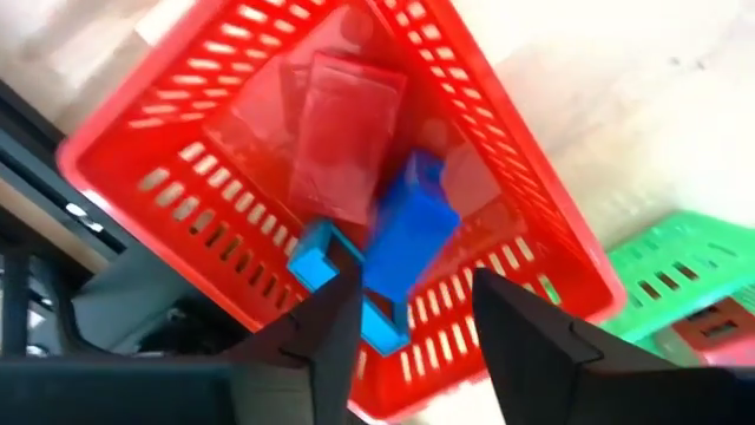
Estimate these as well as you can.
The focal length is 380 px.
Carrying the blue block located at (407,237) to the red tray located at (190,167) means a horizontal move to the left in the frame.
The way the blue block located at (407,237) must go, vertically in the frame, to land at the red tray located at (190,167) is up.
